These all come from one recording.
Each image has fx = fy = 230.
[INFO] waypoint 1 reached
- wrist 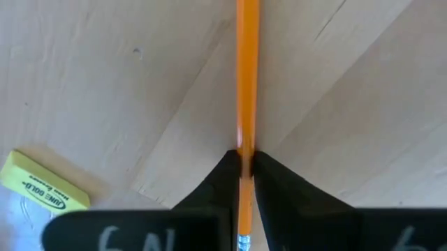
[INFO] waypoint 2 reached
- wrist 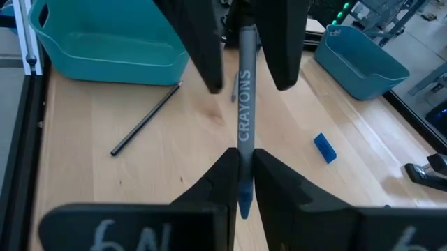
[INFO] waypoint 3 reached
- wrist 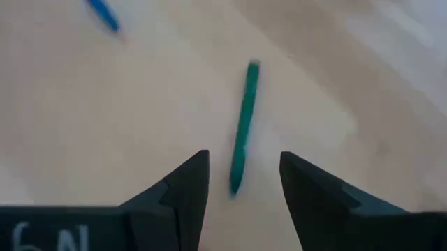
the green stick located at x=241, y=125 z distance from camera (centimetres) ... 14.8
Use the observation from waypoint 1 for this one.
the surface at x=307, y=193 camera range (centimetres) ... 6.6
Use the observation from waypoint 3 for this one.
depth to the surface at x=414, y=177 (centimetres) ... 14.0
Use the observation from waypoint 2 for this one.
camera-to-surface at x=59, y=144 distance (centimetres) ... 26.0
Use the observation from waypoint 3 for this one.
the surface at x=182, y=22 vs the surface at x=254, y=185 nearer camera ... surface at x=254, y=185
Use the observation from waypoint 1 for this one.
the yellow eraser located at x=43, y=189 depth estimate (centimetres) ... 11.7
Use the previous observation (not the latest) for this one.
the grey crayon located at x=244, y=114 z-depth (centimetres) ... 10.1
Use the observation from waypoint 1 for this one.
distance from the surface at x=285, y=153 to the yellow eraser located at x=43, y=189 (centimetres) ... 12.3
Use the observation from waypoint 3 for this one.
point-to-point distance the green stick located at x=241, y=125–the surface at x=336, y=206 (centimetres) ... 9.2
